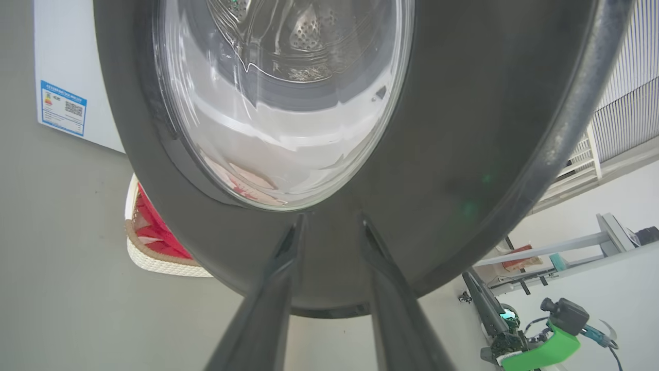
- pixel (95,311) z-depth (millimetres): 411
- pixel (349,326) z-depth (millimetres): 837
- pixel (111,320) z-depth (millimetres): 422
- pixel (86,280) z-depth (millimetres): 418
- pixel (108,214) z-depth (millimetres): 480
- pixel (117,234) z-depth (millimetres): 479
